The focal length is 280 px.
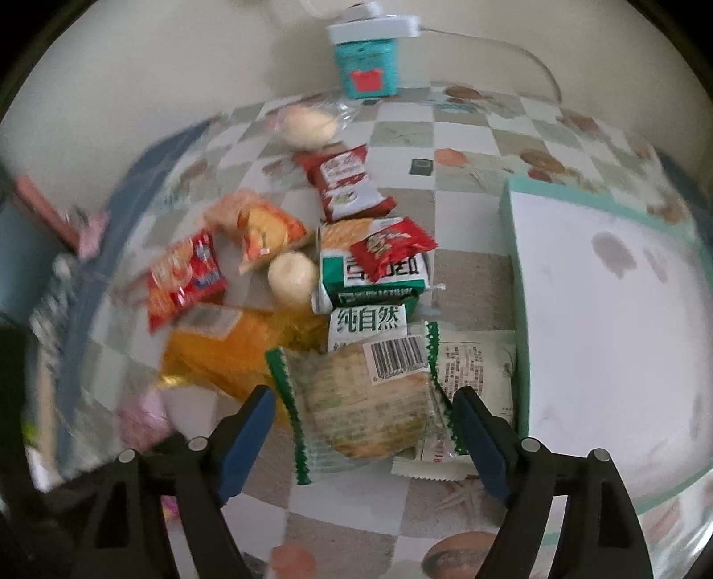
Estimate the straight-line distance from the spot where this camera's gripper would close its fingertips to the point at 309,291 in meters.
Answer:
0.063

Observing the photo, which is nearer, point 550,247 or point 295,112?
point 550,247

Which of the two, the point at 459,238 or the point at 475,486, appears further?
the point at 459,238

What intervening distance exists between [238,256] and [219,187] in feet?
0.403

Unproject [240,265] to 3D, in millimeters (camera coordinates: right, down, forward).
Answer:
(-77, -31, 163)

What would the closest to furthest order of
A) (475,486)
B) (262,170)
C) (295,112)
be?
(475,486) < (295,112) < (262,170)

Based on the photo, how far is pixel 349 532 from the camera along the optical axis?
121 mm

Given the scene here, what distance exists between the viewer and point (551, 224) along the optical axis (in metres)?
0.171

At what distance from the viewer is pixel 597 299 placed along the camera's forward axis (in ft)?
0.469

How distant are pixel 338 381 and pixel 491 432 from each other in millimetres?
65

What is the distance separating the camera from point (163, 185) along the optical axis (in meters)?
0.302

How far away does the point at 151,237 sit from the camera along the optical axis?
254 mm

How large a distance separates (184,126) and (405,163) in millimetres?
528

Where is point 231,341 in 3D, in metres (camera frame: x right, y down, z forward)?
(-0.070, 0.015, 0.135)

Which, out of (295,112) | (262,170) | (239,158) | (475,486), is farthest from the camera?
(239,158)

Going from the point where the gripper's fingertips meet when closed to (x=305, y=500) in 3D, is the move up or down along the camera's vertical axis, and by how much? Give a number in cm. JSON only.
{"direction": "down", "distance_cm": 7.3}

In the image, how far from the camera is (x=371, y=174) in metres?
0.221

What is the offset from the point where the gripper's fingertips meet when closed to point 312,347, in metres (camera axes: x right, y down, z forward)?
(-0.029, -0.017, 0.027)

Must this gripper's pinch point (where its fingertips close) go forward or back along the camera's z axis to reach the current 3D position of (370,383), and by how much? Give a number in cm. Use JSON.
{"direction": "back", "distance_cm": 1.9}

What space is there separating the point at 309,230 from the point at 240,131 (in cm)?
28.7

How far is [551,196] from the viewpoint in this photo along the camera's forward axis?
0.159 m

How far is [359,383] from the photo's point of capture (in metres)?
0.111

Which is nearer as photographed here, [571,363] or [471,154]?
[571,363]

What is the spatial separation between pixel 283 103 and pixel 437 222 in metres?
0.352

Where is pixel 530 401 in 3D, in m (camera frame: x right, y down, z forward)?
(0.081, 0.042, 0.109)

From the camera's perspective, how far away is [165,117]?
14.32 inches

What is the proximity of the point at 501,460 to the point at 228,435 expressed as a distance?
0.083 meters
